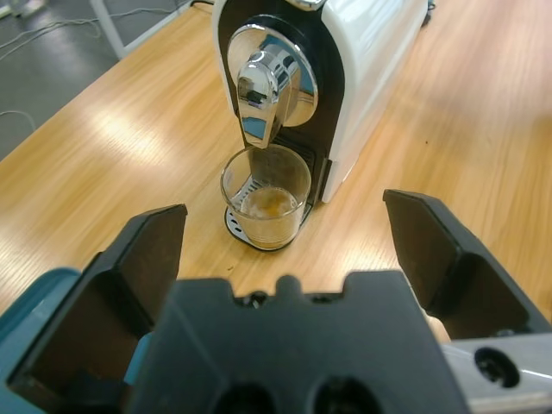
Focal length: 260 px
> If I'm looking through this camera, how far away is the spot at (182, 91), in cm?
Around 39.4 centimetres.
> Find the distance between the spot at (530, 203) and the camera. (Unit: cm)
Around 32.2 centimetres.
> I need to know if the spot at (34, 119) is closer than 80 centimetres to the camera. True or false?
False.
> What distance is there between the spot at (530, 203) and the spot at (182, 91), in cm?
Around 50.8 centimetres.
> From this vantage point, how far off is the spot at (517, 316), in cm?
Around 6.0 centimetres.
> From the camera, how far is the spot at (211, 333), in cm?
Around 4.8 centimetres.
